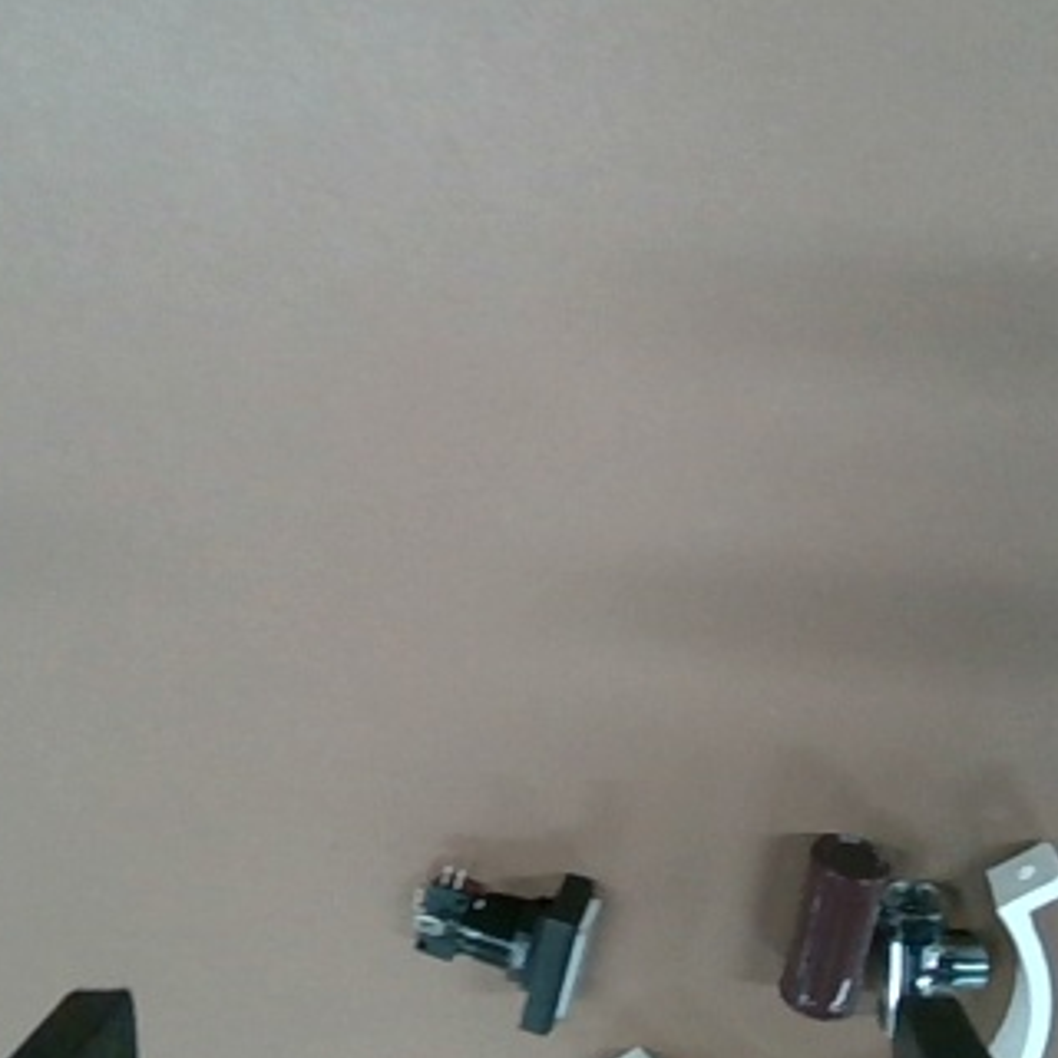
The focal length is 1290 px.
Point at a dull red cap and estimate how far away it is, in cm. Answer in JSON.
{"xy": [834, 927], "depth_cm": 45.2}
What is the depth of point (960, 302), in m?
0.406
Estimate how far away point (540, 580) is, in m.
0.443
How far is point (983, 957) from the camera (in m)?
0.464
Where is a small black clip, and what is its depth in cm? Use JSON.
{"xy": [524, 940], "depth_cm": 46.5}
